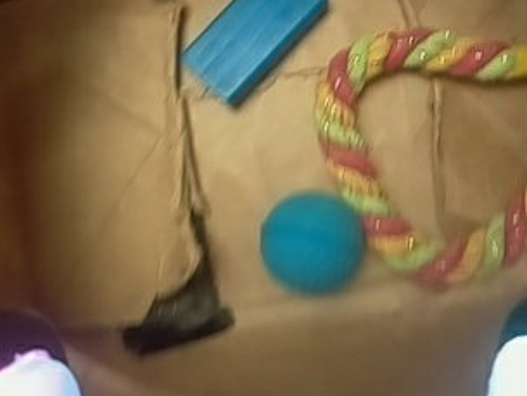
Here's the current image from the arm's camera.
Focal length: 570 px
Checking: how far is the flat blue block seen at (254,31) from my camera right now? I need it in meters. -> I'd say 0.238 m.
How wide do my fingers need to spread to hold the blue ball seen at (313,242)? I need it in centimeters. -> It measures about 4.0 cm.
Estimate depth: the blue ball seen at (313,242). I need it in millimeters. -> It's about 213 mm away.
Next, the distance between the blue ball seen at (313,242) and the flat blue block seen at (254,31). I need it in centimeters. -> Around 9.0 cm.
